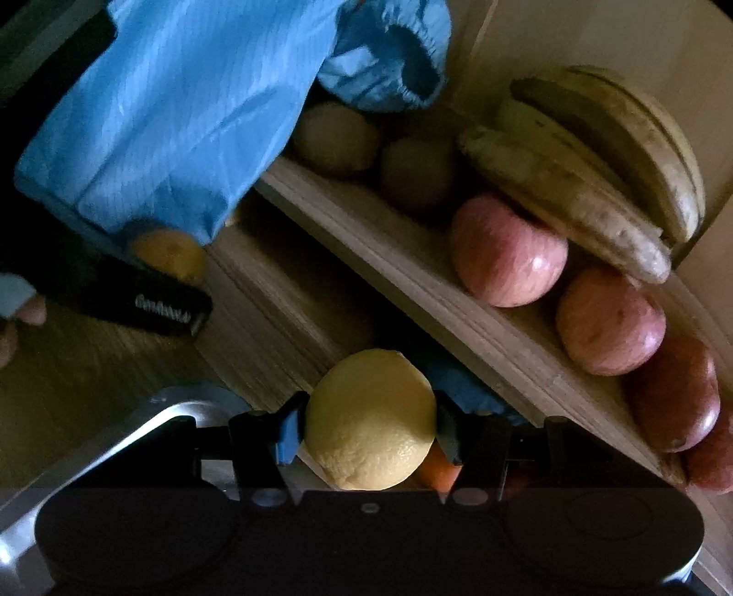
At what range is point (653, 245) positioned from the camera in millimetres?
112

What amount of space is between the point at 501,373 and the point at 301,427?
95 millimetres

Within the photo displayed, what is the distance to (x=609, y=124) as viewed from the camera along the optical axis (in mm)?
110

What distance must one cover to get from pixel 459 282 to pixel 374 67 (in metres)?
0.14

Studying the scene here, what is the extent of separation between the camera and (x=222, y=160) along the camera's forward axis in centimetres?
18.1

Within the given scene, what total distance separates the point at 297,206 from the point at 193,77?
0.337ft

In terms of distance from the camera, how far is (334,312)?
233 millimetres

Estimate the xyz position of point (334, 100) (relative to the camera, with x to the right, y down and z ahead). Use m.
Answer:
(-0.025, -0.146, 0.199)

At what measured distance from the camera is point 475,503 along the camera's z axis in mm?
53

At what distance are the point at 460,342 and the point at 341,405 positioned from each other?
2.84 inches

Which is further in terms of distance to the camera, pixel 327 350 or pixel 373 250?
pixel 327 350

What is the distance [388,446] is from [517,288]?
9.5cm

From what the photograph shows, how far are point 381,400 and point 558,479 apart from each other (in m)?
0.07

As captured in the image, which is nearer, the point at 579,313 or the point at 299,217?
the point at 579,313

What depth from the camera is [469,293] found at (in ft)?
0.59

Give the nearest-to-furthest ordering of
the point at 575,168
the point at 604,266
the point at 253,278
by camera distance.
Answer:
the point at 575,168 → the point at 604,266 → the point at 253,278

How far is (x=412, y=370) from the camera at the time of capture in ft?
0.42

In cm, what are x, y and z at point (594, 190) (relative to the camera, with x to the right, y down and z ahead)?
(9.3, -5.2, 11.5)

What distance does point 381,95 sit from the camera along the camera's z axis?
179 millimetres

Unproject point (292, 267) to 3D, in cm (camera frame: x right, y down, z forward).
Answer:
(-5.9, -3.6, 24.9)

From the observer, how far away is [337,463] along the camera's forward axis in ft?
0.37

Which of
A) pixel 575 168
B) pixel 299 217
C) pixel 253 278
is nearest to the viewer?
pixel 575 168

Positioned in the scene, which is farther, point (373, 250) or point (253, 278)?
point (253, 278)
